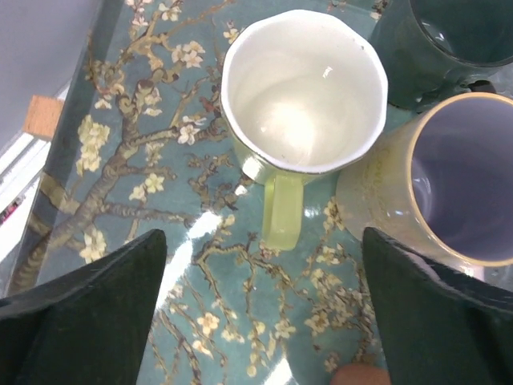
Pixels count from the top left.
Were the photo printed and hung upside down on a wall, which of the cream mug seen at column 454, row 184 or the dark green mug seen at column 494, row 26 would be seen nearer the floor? the dark green mug
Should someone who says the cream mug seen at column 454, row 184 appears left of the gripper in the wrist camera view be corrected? yes
